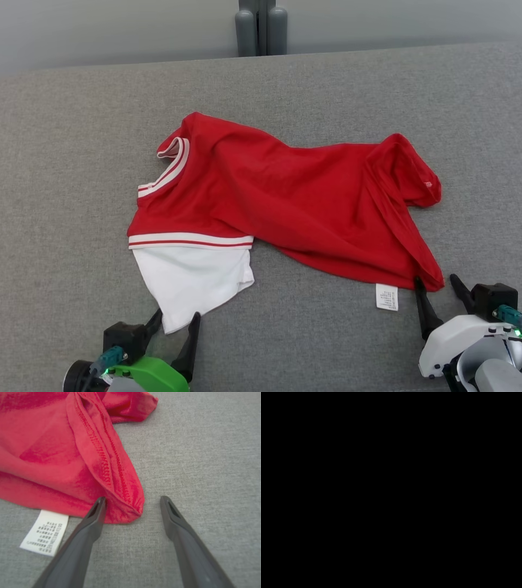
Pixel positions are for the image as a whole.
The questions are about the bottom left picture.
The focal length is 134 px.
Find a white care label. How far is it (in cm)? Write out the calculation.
Position in the image: (45, 532)
Edges: (37, 552), (52, 512)
Apparent size = √((52 - 37)² + (552 - 512)²) = 43 px
Actual size ≈ 3.0 cm
Distance = focal length × actual size / apparent size = 134 × 3.0 / 43 = 9.3 cm
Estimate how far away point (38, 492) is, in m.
0.112
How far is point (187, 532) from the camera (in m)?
0.072
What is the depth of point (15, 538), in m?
0.103
